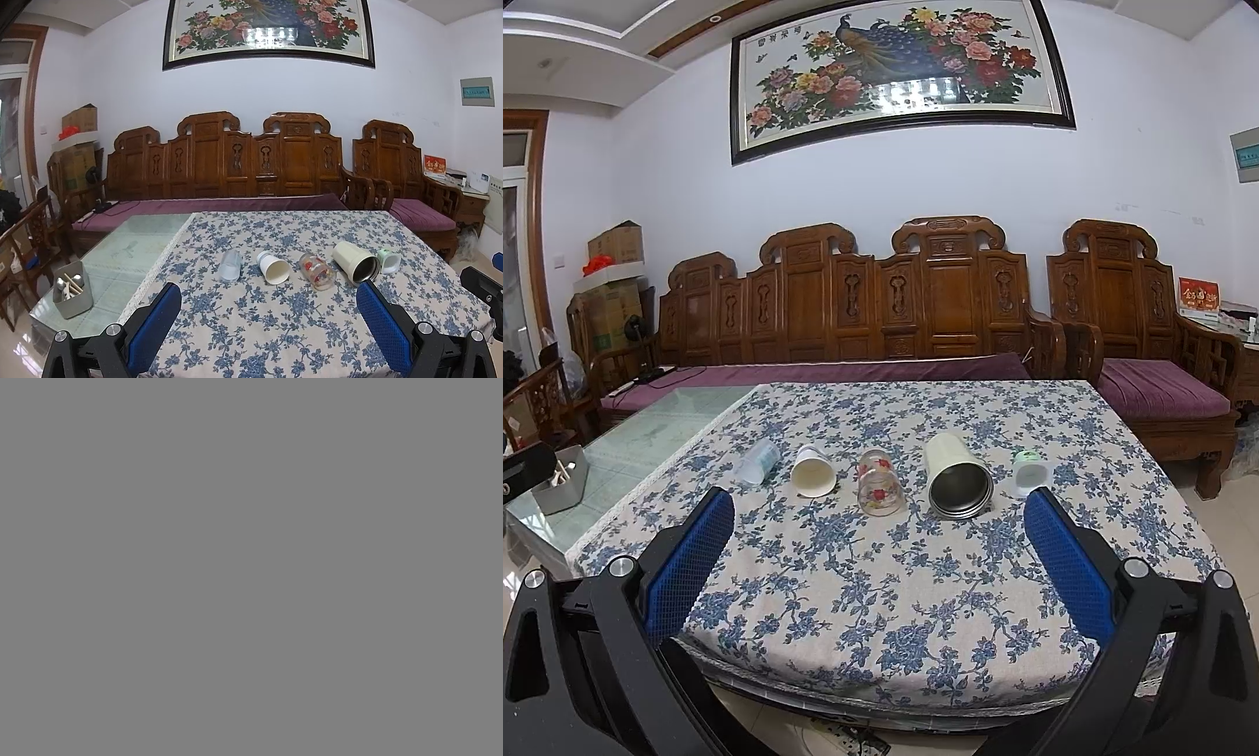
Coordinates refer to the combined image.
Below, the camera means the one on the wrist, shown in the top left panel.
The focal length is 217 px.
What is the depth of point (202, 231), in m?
0.834
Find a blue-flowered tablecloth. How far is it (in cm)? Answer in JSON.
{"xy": [269, 335], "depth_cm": 39.7}
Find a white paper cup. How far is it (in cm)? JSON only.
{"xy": [273, 267], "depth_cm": 53.8}
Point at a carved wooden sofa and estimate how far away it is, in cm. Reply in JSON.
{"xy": [227, 165], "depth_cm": 163.2}
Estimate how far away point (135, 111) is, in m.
1.519
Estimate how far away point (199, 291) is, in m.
0.514
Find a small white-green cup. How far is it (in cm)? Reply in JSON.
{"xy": [390, 260], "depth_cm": 55.7}
